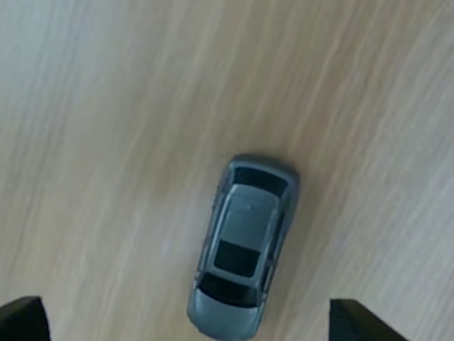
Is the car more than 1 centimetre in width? yep
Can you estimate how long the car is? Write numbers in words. seven centimetres
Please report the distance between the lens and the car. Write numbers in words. seventeen centimetres
